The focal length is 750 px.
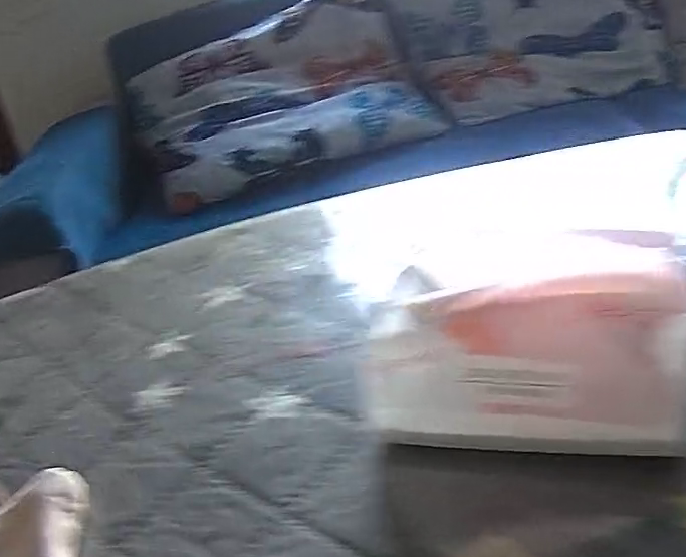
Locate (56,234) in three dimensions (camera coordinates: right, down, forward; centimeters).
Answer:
(-48.5, -9.3, 120.8)

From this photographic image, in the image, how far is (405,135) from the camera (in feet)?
5.068

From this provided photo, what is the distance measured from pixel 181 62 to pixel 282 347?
1464 mm

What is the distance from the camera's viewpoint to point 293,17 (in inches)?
65.24

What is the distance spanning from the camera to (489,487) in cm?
25.8

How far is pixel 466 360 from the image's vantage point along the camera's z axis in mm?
262

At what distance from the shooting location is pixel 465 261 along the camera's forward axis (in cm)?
26.8

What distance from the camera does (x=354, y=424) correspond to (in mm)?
307

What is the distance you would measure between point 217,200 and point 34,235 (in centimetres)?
39.6

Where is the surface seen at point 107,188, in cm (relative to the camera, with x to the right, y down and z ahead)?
(-49.3, -20.4, 151.5)

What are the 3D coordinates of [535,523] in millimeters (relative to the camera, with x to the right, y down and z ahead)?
(65, 82, 237)

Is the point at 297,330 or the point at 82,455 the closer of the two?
the point at 82,455

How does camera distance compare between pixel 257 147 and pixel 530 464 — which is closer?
pixel 530 464

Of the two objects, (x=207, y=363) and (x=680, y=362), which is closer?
(x=680, y=362)

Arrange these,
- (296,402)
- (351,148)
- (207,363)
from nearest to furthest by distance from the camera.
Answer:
1. (296,402)
2. (207,363)
3. (351,148)

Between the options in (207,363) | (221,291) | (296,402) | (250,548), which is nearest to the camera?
(250,548)

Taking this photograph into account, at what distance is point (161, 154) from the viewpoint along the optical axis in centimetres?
159.9

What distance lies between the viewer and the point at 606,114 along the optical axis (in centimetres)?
152.1

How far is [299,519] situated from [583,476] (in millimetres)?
106

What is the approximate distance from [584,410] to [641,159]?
0.961ft

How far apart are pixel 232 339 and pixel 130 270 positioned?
15.7 cm

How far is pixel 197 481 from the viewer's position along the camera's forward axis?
0.301 metres

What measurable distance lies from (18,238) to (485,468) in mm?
1126
